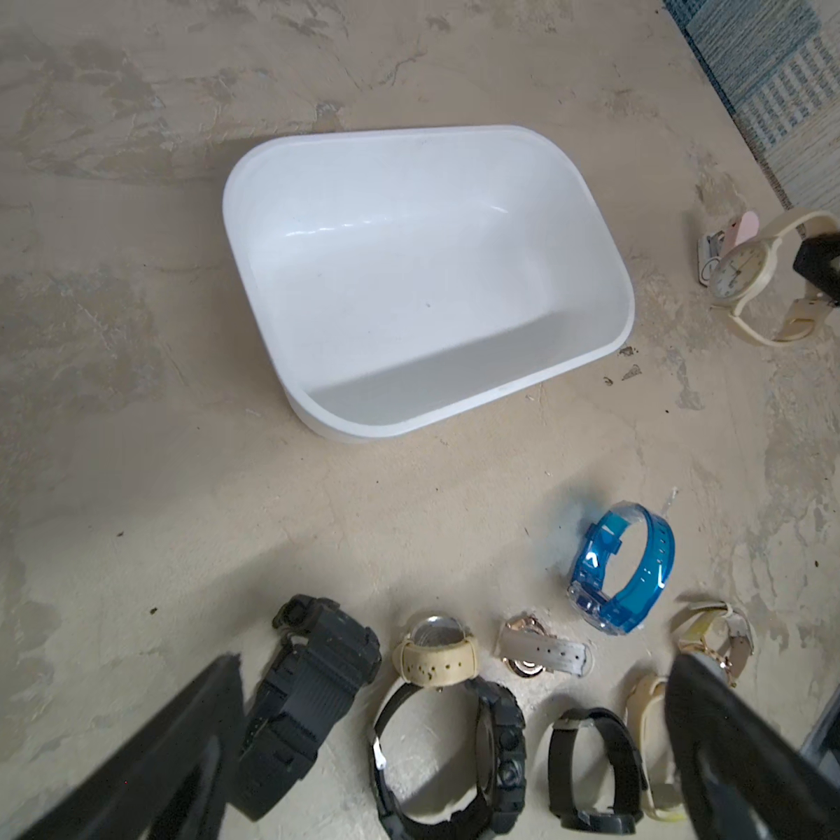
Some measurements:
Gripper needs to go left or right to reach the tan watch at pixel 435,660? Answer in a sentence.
Relative to the end effector, the tan watch at pixel 435,660 falls on the left.
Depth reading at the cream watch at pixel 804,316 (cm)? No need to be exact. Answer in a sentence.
The estimated depth of the cream watch at pixel 804,316 from the camera is 26 centimeters.
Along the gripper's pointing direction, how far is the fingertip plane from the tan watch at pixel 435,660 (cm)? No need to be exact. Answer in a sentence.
Ignoring sideways offset, the tan watch at pixel 435,660 is ahead of the fingertips along the approach axis by 8 centimeters.
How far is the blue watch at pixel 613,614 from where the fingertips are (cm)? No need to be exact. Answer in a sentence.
The separation between the fingertips and the blue watch at pixel 613,614 measures 21 centimeters.
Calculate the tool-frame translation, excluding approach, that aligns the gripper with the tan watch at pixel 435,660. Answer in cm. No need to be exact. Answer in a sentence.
To center the tan watch at pixel 435,660 on the tool axis, the gripper moves 1 centimeter to the left and 11 centimeters down.
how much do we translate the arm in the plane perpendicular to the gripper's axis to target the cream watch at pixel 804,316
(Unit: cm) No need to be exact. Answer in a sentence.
Relative to where the gripper currently aims, the cream watch at pixel 804,316 lies 19 centimeters to the right and 1 centimeter up.
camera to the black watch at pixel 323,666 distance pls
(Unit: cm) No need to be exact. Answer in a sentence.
The distance from the camera to the black watch at pixel 323,666 is 19 centimeters.
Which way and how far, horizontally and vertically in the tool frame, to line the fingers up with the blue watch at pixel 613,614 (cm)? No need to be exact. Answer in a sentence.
To center the blue watch at pixel 613,614 on the tool axis, the gripper moves 9 centimeters to the right and 13 centimeters down.
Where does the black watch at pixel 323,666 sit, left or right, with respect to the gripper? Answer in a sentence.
Relative to the end effector, the black watch at pixel 323,666 falls on the left.
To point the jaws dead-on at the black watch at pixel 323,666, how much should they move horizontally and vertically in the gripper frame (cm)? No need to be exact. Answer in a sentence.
To line the gripper up with the black watch at pixel 323,666 in its own frame, it should move 5 centimeters to the left and 8 centimeters down.
